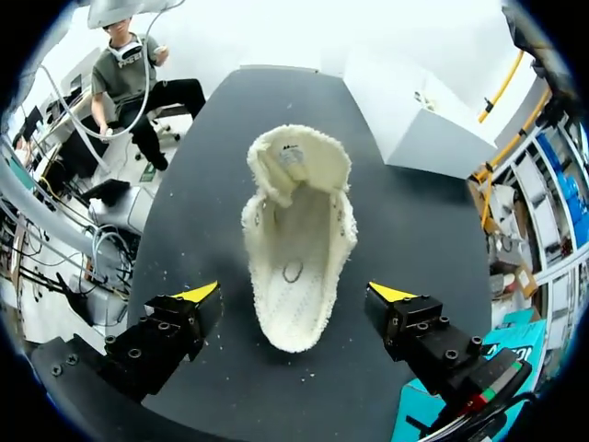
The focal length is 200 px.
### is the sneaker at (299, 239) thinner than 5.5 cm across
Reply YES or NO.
NO

